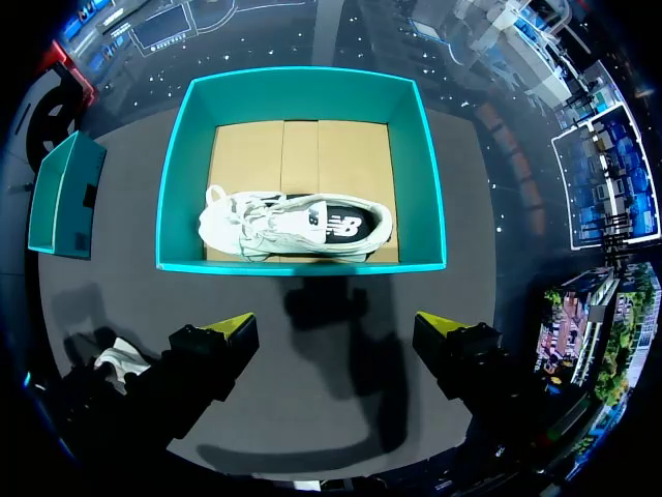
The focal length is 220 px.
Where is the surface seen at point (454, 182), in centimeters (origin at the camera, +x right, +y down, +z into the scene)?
(26.7, -12.6, 43.1)

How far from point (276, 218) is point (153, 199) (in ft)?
1.04

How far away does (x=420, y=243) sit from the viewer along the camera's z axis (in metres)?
0.31

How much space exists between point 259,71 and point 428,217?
0.34 meters

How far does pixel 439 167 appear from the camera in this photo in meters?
0.43

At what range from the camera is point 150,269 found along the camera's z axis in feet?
1.06

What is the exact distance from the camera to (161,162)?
34.4 cm

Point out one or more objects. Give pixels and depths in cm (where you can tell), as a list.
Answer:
- teal shoebox (301, 98): 32.3 cm
- teal lid (62, 198)

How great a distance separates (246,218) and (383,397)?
423mm

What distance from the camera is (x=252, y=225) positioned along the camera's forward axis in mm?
270

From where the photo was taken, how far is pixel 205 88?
0.25m

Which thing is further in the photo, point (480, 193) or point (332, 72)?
point (480, 193)

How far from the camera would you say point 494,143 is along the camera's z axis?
18.64 inches

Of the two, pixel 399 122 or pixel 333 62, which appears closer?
pixel 399 122

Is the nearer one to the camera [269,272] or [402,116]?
[269,272]

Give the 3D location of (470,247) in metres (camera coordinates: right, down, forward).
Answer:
(0.297, 0.021, 0.420)

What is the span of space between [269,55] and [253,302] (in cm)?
58.7

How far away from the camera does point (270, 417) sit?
12.75 inches
